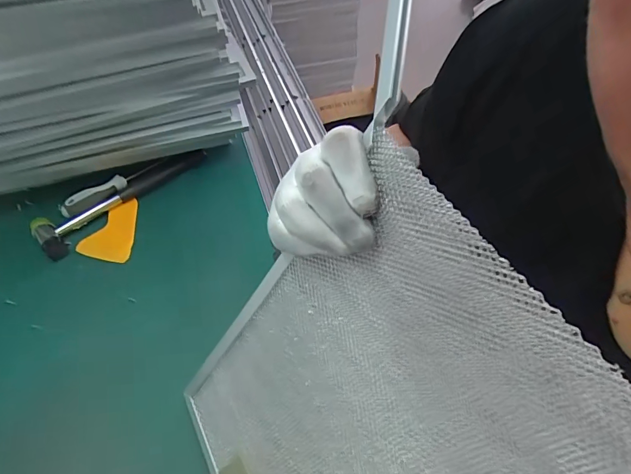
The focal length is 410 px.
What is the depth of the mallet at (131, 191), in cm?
56.5
